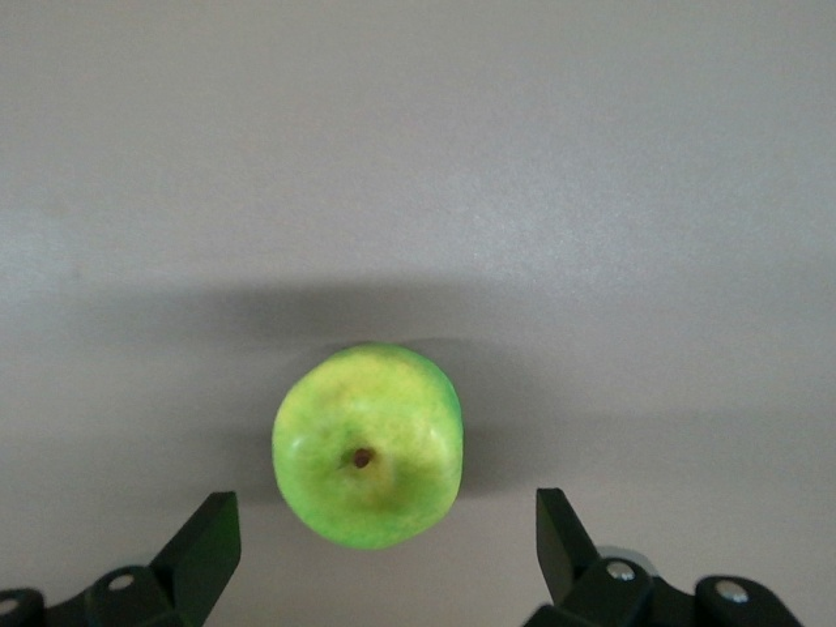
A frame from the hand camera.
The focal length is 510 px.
How far must the jaws travel forward to reach the level of the apple located at column 369, row 444, in centimetres? A rough figure will do. Digits only.
3
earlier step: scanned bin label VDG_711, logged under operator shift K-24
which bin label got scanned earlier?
VDG_711
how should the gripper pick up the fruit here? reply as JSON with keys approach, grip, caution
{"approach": "from above, centered between the jaws", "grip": "close gently on opposite sides", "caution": "it's round and may roll, avoid squeezing hard"}
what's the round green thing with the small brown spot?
an apple
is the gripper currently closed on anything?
no, jaws are open
